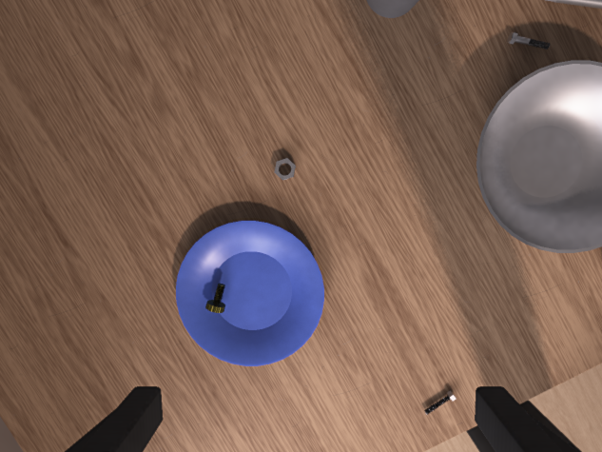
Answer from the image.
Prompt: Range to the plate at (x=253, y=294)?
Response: 40.3 cm.

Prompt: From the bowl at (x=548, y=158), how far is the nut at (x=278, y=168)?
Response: 26.7 cm.

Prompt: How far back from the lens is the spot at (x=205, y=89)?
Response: 38.7 cm.

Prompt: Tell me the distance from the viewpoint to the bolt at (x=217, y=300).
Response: 38.8 cm.

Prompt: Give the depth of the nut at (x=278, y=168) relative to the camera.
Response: 38.4 cm.

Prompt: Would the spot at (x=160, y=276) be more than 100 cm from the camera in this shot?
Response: Nope.

